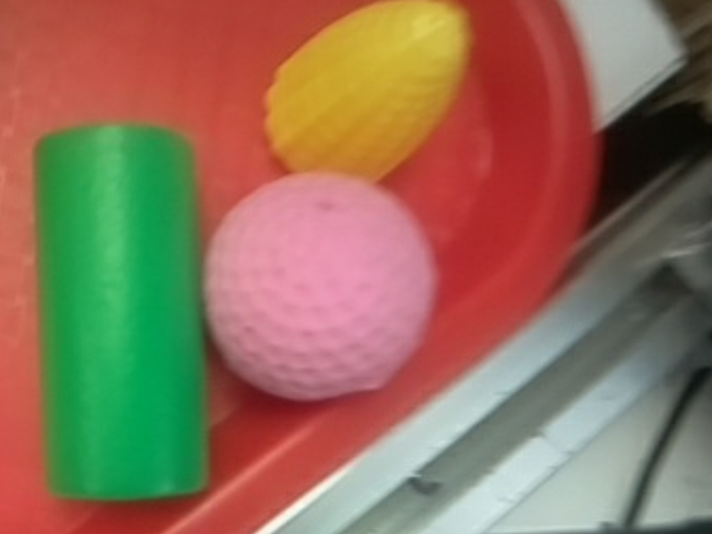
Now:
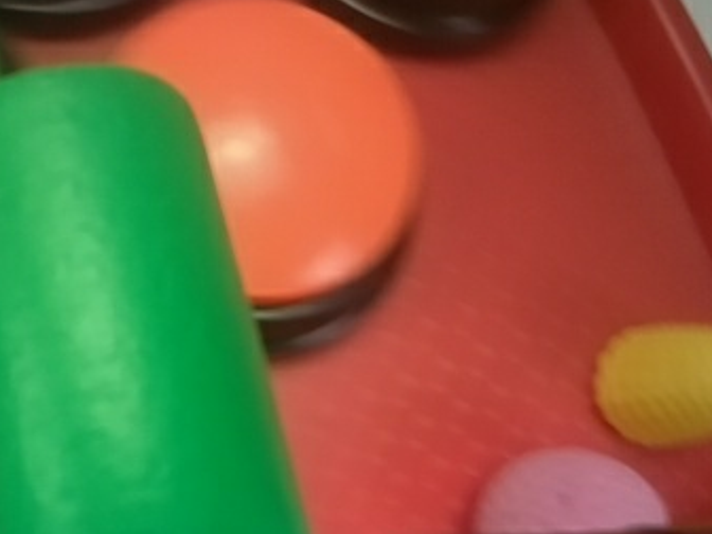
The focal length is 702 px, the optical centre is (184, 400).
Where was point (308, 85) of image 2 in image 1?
out of view
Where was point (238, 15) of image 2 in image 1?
out of view
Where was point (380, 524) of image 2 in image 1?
[25, 371]
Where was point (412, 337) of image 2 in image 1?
[11, 121]
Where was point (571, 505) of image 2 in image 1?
[220, 279]
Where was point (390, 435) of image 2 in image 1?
[12, 255]
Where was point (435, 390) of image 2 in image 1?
hidden
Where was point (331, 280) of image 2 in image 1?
out of view
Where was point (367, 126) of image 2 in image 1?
out of view
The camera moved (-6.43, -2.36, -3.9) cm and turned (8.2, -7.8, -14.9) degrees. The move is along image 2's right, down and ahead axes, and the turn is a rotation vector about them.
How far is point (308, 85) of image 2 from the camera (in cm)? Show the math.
In image 1: out of view, so can't triangulate
Depth by eye: about 15.5 cm
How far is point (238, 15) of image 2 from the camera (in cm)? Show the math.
In image 1: out of view, so can't triangulate
Depth by eye: about 15.8 cm
